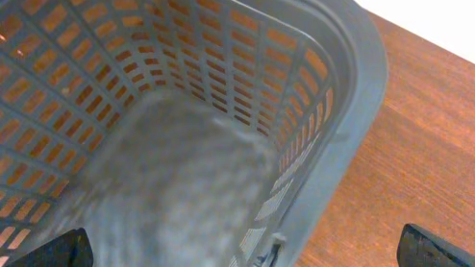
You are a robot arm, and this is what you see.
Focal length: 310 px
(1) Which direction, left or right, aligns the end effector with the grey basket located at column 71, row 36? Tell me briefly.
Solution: Measured against the claw, the grey basket located at column 71, row 36 lies left.
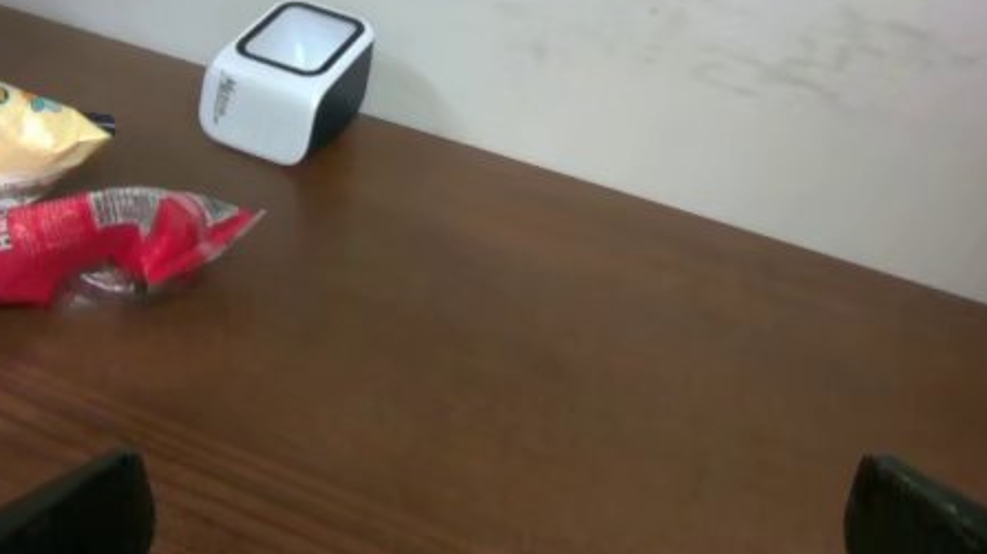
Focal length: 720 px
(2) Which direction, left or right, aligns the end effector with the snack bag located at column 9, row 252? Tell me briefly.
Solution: Measured against the claw, the snack bag located at column 9, row 252 lies left.
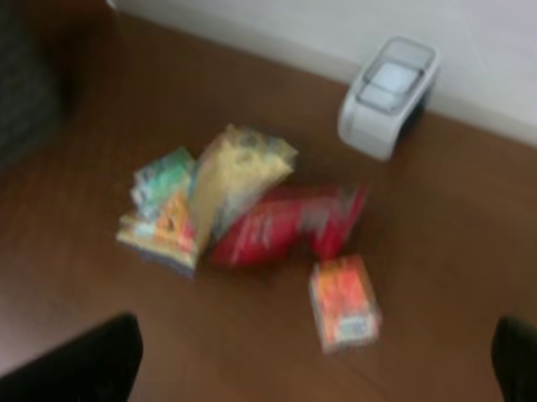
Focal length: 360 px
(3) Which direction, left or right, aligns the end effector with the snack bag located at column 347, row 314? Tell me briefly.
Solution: Measured against the claw, the snack bag located at column 347, row 314 lies right.
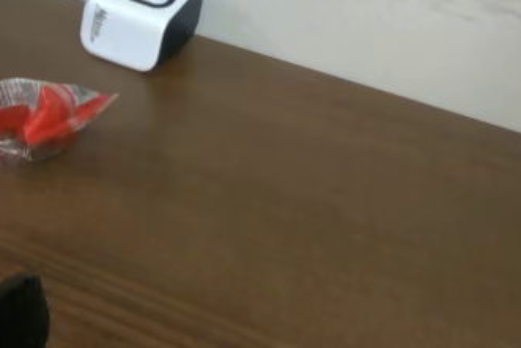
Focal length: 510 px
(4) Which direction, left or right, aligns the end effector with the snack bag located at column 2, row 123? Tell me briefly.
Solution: Measured against the claw, the snack bag located at column 2, row 123 lies left.
